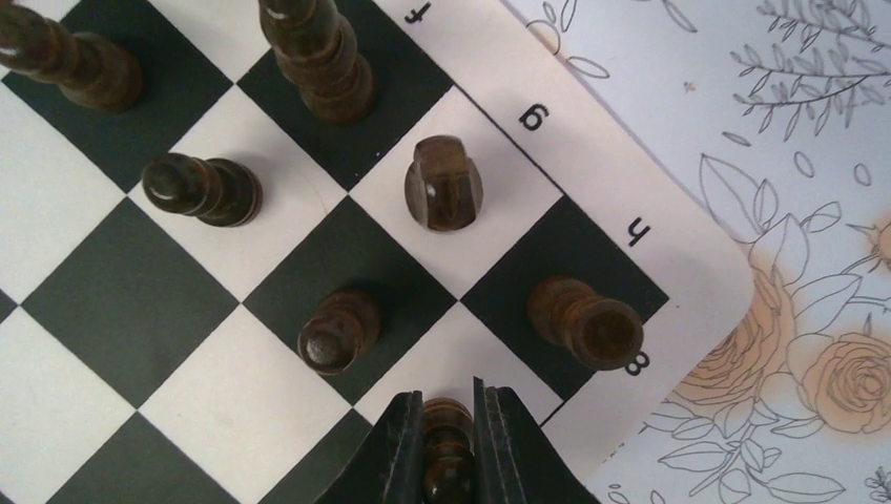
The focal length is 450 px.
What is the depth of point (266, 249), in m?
0.108
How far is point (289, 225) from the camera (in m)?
0.108
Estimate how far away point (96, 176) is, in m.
0.106
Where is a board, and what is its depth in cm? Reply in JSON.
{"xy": [126, 305], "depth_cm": 10.8}
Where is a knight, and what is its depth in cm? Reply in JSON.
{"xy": [443, 185], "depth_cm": 7.3}
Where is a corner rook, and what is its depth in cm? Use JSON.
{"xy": [586, 321], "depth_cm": 8.1}
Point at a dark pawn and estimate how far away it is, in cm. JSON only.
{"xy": [447, 446], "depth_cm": 8.6}
